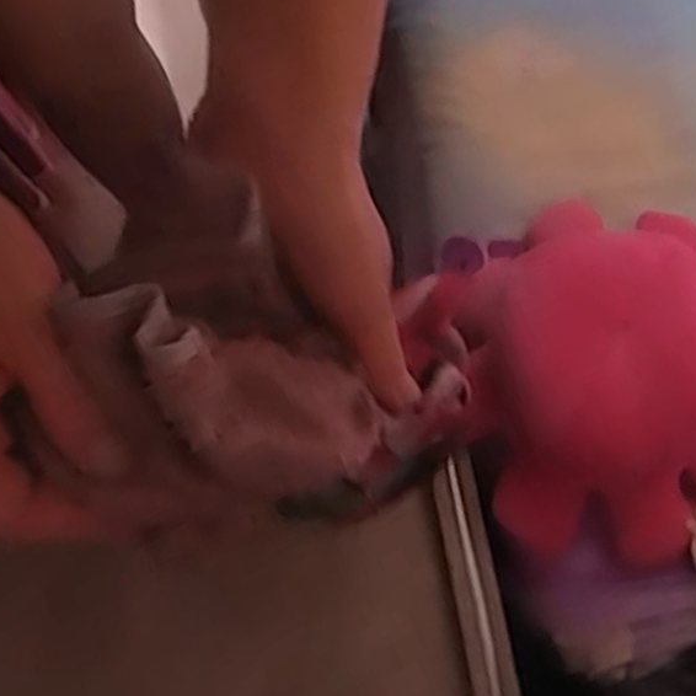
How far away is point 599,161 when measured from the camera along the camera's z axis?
22.92 inches

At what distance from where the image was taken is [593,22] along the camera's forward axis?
0.610 meters

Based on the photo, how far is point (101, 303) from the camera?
0.270m

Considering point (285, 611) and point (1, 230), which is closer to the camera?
point (1, 230)

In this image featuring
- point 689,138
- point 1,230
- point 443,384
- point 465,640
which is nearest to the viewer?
point 1,230

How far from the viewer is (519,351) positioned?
0.465 meters

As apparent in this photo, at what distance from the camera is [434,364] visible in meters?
0.394

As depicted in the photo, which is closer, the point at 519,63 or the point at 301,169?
the point at 301,169

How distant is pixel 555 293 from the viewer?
18.11 inches

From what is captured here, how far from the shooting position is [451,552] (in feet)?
1.755

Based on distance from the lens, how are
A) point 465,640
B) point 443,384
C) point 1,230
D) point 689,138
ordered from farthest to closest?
point 689,138, point 465,640, point 443,384, point 1,230

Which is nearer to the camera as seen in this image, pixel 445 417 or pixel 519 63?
pixel 445 417

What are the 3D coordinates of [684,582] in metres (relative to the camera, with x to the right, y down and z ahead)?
(0.180, 0.125, 0.484)

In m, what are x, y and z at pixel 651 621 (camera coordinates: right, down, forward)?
(0.163, 0.147, 0.490)

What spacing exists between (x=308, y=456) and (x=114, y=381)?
0.208 ft

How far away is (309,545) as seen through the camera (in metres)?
0.559

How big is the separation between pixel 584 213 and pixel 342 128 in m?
0.287

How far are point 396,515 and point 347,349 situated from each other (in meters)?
0.235

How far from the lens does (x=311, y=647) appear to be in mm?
546

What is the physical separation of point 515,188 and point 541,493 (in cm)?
20.1

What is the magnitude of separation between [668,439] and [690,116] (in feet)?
0.851

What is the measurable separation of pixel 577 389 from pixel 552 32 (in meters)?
0.289

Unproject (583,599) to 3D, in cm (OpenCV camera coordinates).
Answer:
(12.8, 13.7, 49.8)
